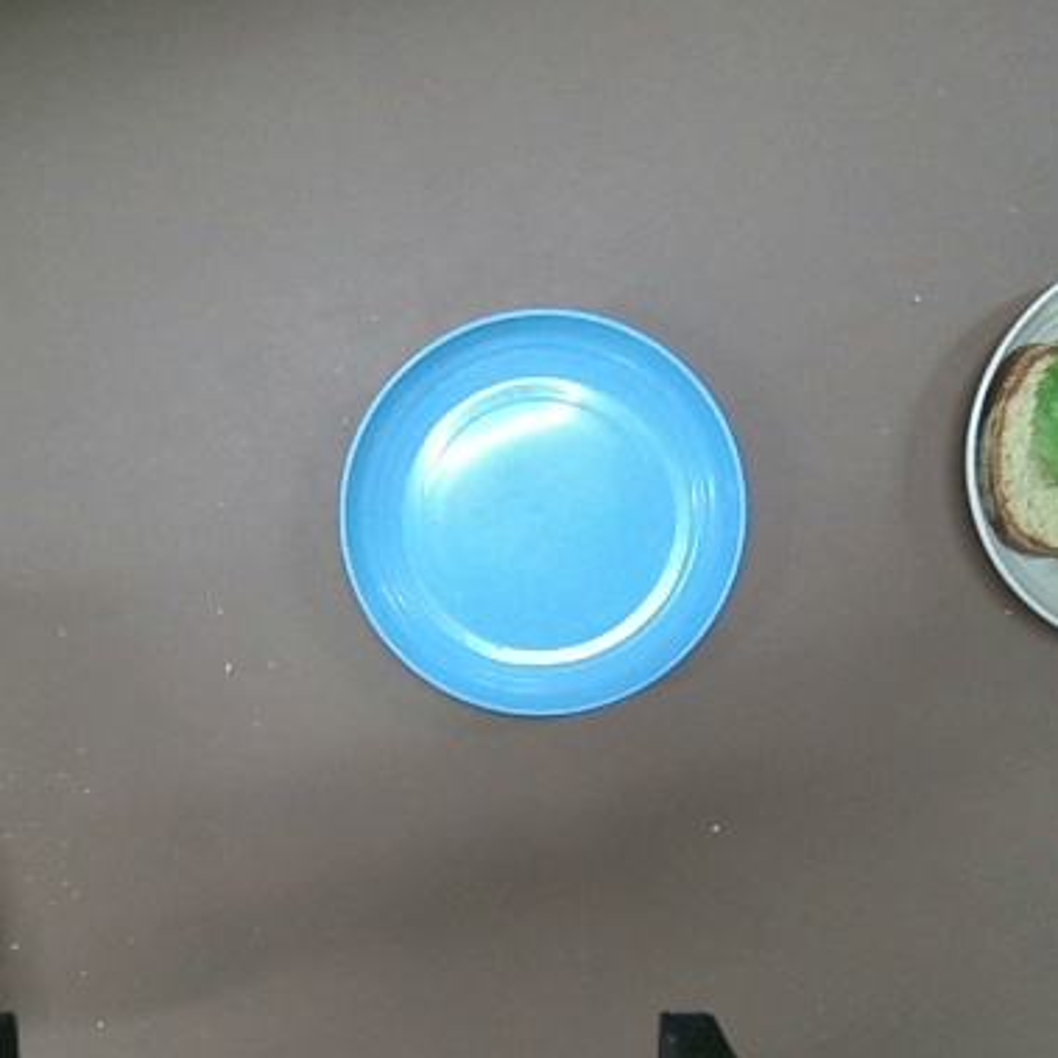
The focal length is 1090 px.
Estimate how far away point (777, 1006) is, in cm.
57.7
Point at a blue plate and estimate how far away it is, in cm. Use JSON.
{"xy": [542, 489], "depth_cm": 54.7}
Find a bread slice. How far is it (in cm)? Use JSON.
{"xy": [1037, 515], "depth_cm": 52.3}
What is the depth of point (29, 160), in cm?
55.0
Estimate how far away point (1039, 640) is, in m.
0.551
